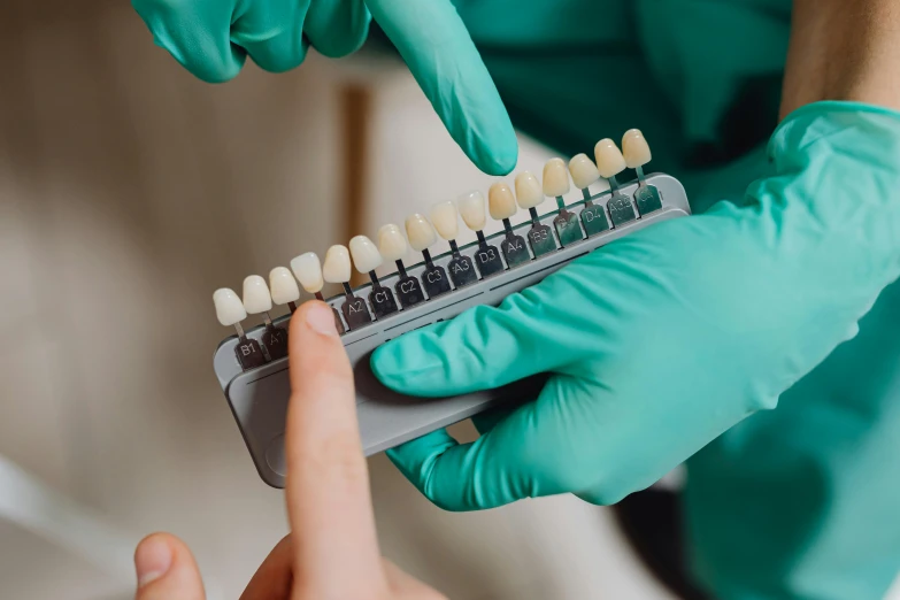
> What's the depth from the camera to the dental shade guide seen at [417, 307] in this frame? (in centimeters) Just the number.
33.6
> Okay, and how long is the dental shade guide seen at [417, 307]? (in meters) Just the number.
0.198
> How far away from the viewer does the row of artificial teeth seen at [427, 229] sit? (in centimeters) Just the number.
33.8
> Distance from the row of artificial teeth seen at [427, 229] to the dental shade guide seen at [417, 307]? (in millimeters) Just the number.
32
